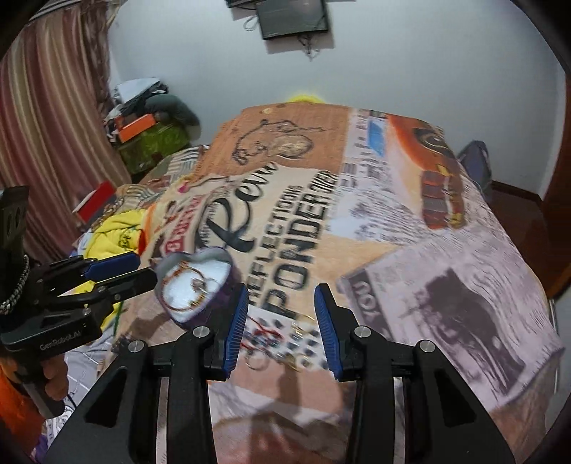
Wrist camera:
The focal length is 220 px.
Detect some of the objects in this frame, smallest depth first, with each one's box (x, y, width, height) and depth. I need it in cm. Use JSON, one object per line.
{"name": "gold jewelry piece", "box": [281, 353, 18, 19], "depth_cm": 18.8}
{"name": "gold jewelry piece", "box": [291, 314, 24, 23], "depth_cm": 21.1}
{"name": "gold jewelry piece", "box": [162, 261, 49, 51], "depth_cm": 22.8}
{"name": "yellow cloth", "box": [73, 210, 73, 119], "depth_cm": 47.2}
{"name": "orange box", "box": [119, 114, 37, 29], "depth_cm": 115.0}
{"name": "yellow cloth", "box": [288, 94, 37, 10], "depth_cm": 120.5}
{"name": "green bag", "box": [118, 122, 72, 53], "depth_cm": 133.3}

